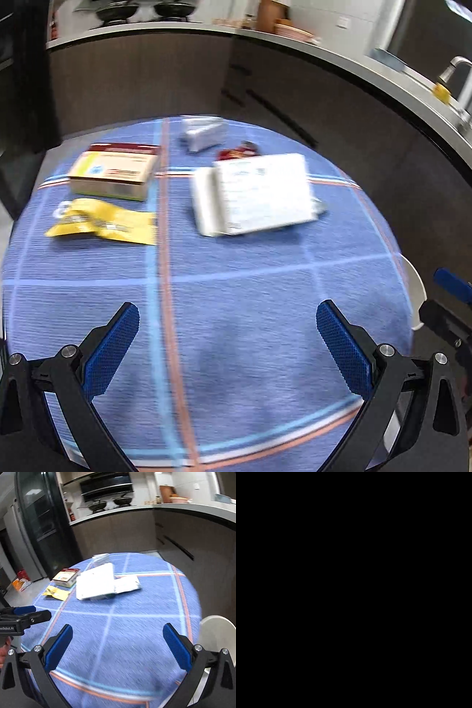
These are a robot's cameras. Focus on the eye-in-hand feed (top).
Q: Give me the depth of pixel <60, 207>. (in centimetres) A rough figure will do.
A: about 21 centimetres
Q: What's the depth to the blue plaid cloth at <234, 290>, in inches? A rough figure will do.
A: about 8 inches
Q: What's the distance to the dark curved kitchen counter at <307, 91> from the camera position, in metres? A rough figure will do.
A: about 0.79 metres
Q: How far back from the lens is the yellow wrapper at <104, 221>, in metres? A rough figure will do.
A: about 0.19 metres
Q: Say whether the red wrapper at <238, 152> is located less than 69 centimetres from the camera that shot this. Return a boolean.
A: true
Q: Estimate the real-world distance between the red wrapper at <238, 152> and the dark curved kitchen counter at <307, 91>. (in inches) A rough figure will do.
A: about 31 inches
